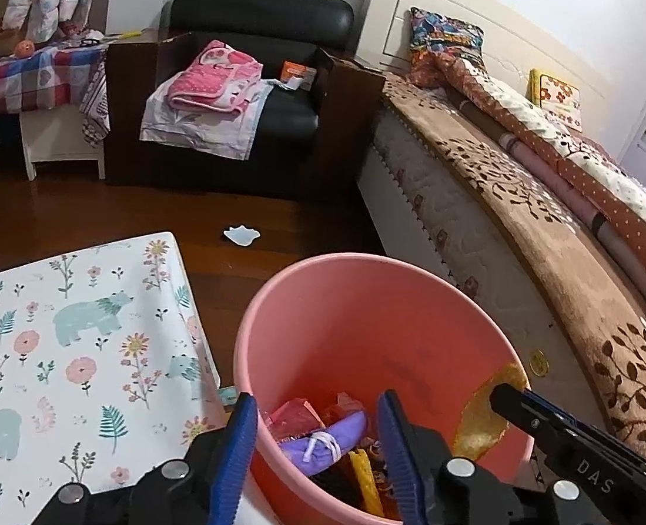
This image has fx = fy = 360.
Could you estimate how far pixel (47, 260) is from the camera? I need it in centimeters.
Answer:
The depth is 24.4 cm.
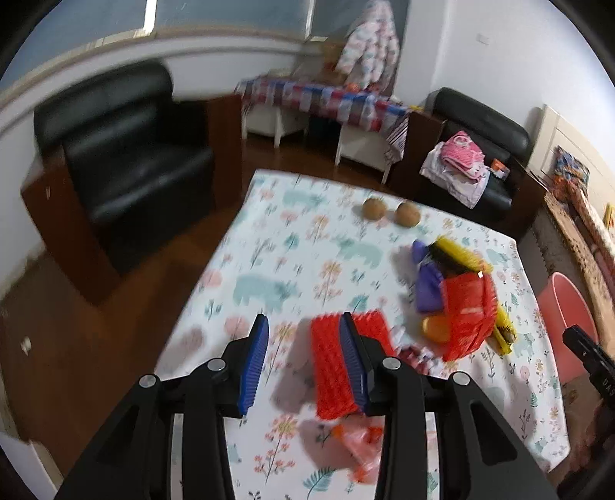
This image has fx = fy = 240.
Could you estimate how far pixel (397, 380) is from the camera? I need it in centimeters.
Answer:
The depth is 6.6 cm.
